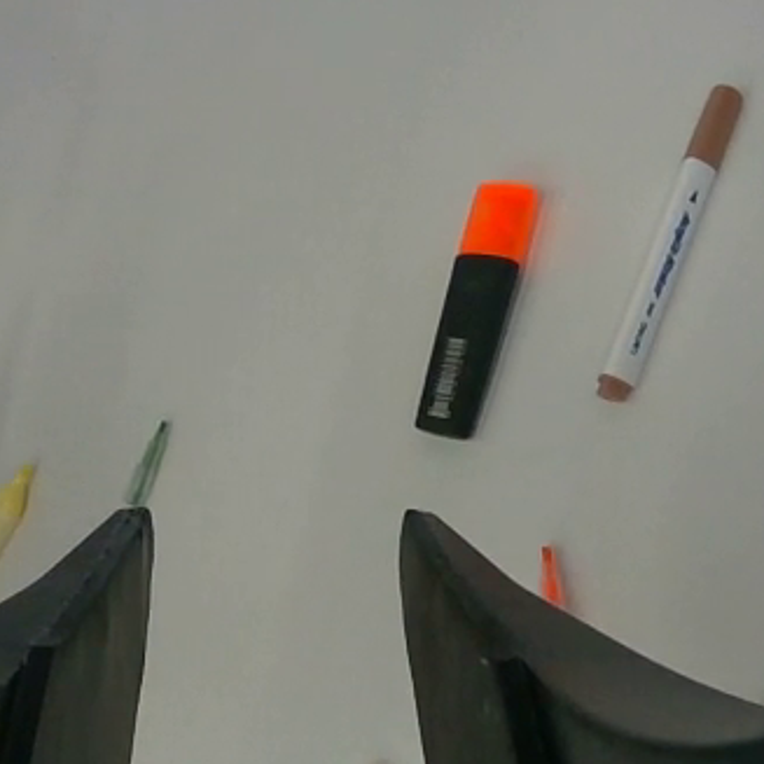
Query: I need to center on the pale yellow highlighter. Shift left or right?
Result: left
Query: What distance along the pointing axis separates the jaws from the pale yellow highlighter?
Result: 20.3 cm
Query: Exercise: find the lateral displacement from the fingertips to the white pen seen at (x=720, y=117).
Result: right: 16.1 cm
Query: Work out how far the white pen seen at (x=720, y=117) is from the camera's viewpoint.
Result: 33.0 cm
